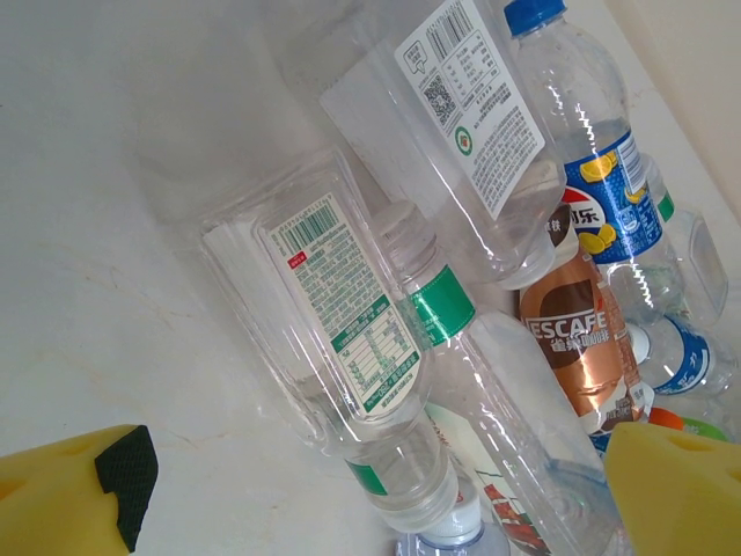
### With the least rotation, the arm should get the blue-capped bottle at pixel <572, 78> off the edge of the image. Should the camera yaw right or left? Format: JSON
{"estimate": "left"}

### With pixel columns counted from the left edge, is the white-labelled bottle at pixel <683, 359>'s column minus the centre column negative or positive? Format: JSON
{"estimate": "positive"}

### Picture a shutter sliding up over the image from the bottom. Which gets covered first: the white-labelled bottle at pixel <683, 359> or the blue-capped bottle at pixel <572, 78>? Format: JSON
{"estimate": "the white-labelled bottle"}

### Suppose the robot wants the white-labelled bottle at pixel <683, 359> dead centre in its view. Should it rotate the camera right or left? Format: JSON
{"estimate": "right"}

